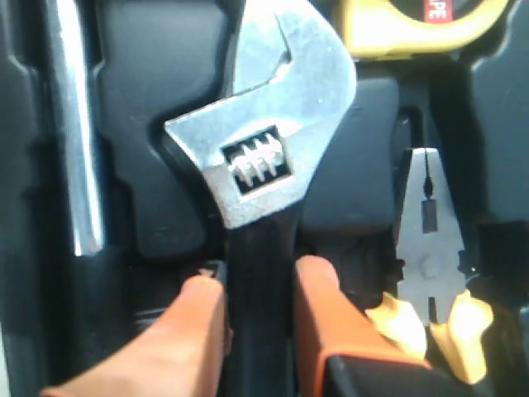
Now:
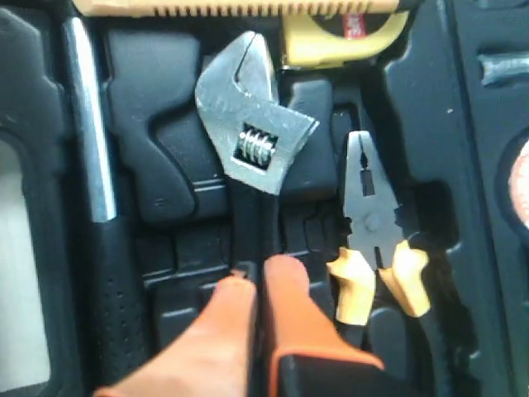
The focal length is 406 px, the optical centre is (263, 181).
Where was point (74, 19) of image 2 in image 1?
out of view
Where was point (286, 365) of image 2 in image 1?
on the gripper
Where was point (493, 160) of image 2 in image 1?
out of view
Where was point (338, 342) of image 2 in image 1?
on the gripper
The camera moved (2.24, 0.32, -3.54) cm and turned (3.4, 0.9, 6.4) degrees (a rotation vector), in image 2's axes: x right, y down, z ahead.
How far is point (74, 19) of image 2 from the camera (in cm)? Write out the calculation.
Same point in image 1: out of view, so can't triangulate
Estimated depth ≈ 14.6 cm
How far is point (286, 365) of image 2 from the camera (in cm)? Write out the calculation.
Same point in image 1: it moves with the camera, so can't triangulate
Estimated depth ≈ 6.7 cm
